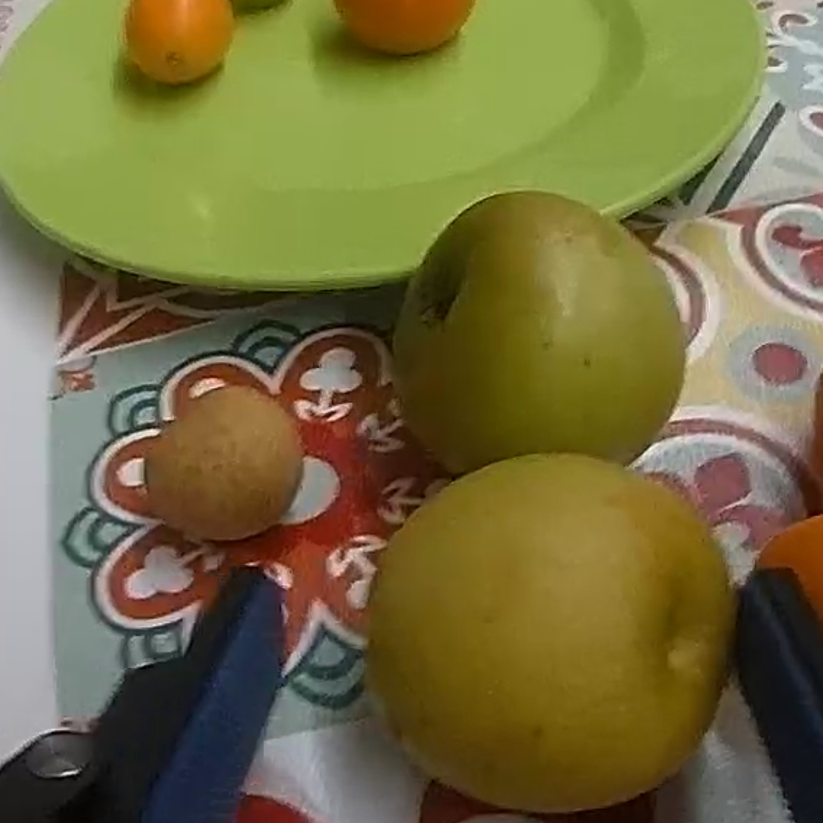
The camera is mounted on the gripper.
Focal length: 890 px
Input: For a two-finger grasp, how wide is the small brown fruit seen at (225, 467)? Tell me briefly.
Output: The small brown fruit seen at (225, 467): about 2.4 cm.
Input: How far back from the lens is the green plate? Tell me briefly.
Output: Around 23.7 cm.
Input: Camera-to-small brown fruit seen at (225, 467) range? Tell me briefly.
Output: 13.8 cm, roughly.
